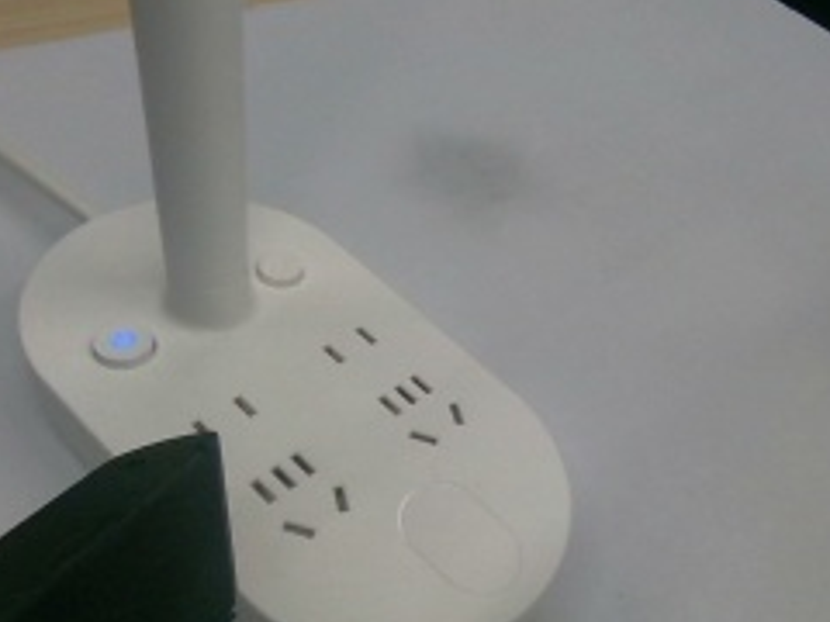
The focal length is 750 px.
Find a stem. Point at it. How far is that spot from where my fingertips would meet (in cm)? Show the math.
Where the fingertips would meet: pixel (586, 458), depth: about 11.4 cm
Stem: pixel (191, 150), depth: about 17.2 cm
Ahead = object depth - fingertip depth = 17.2 - 11.4 = 5.8 cm
Right of the fingertips: about -8.6 cm
Down from the fingertips: about -6.7 cm
Total distance = sqrt(ahead^2 + right^2 + down^2) = sqrt(5.8^2 + (-8.6)^2 + (-6.7)^2) = 12.3 cm
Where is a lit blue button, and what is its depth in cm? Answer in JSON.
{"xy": [122, 347], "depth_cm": 20.2}
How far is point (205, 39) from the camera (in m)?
0.15
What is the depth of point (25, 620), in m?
0.06
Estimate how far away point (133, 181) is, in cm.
28.6
